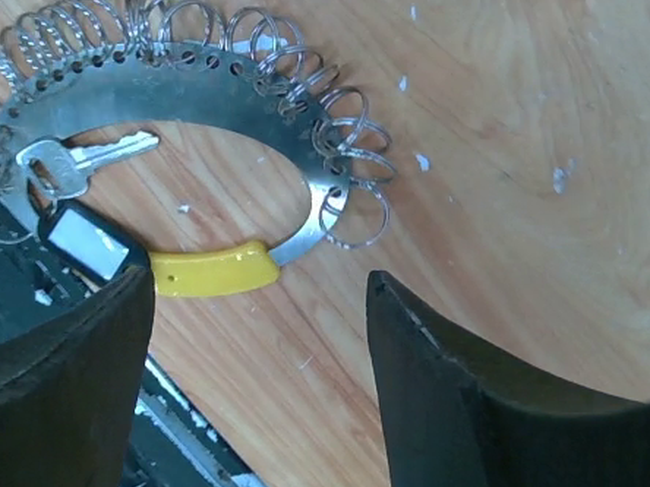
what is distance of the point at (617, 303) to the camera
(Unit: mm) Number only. 200
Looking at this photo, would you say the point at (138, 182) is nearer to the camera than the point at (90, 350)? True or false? False
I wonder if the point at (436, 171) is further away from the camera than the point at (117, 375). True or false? True
